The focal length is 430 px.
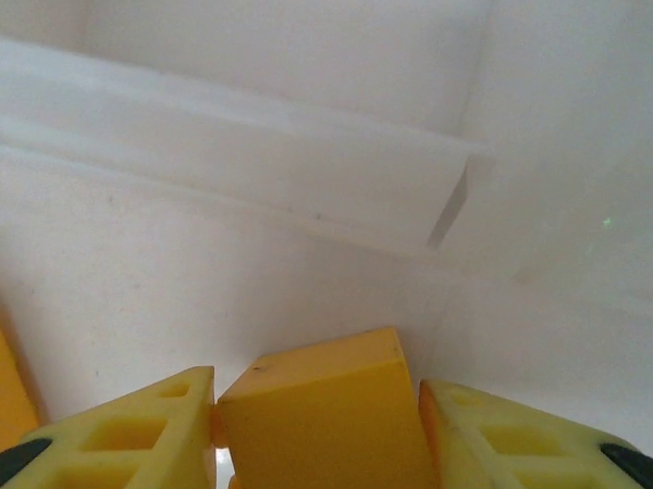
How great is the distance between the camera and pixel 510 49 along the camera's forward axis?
0.333ft

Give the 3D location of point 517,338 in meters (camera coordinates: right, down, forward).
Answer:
(0.049, 0.024, 0.109)

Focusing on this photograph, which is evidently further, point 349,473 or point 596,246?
point 596,246

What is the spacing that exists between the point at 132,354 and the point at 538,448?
102 mm

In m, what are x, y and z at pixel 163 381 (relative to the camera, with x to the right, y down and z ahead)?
(-0.032, 0.027, 0.084)

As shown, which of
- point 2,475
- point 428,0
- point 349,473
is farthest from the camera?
point 428,0

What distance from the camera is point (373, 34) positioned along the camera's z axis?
10.3 centimetres

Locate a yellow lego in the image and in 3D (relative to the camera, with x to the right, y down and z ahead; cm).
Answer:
(322, 417), at (-0.1, 3.3, 8.0)

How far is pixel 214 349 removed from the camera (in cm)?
11.6

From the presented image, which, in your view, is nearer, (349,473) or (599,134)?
(349,473)

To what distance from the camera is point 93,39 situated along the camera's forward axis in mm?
107

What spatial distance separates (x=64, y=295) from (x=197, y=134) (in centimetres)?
8.0

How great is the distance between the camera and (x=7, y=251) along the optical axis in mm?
119

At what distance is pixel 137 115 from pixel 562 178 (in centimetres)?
9.5

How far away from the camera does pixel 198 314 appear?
0.116 meters

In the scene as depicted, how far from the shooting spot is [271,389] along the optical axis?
3.17 inches

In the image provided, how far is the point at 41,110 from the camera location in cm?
7.0
